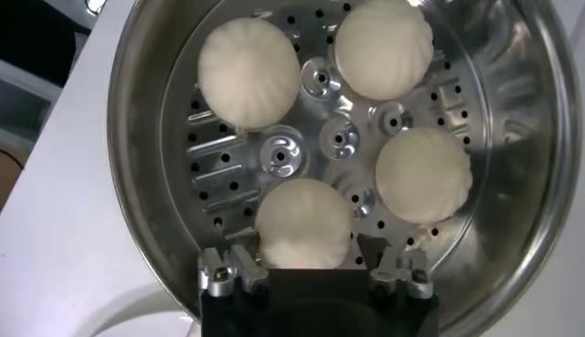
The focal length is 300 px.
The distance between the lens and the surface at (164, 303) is 366 mm.
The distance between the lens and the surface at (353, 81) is 222 mm.
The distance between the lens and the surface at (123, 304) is 360 mm.
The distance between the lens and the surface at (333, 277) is 157 mm.
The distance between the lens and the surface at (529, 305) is 359 mm.
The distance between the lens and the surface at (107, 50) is 358 mm.
